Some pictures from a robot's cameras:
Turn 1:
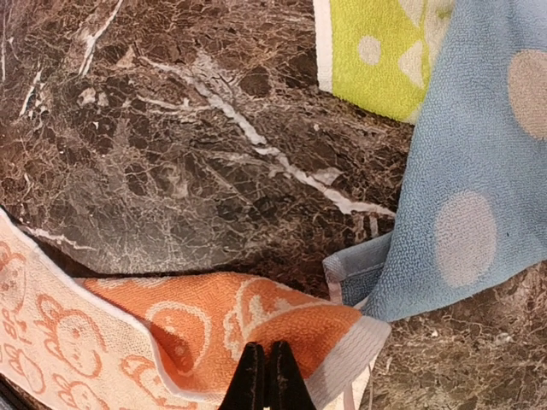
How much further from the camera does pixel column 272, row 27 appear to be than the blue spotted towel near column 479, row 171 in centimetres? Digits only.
2
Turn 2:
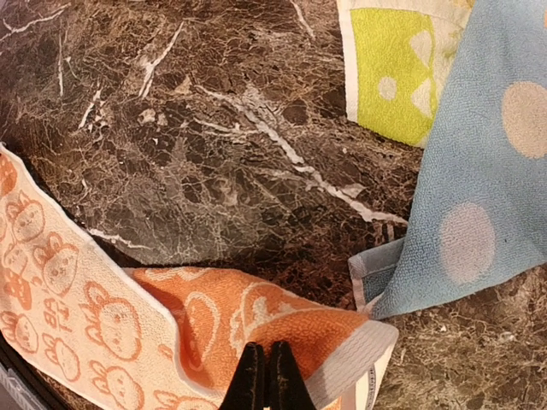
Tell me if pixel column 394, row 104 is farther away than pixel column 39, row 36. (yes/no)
No
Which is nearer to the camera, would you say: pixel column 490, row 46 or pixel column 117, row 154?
pixel column 490, row 46
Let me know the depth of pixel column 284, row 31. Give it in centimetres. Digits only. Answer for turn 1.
14
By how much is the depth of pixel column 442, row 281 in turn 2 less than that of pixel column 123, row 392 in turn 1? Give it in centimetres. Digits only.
3
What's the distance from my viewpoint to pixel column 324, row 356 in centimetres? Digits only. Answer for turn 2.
9
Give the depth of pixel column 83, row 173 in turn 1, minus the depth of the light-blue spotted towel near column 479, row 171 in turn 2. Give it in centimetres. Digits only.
2
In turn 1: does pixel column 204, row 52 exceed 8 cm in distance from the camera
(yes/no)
Yes
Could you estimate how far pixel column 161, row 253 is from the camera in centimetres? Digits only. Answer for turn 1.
16
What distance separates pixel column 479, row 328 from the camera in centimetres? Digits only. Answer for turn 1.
13
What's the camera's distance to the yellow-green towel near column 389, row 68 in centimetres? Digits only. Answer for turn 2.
14
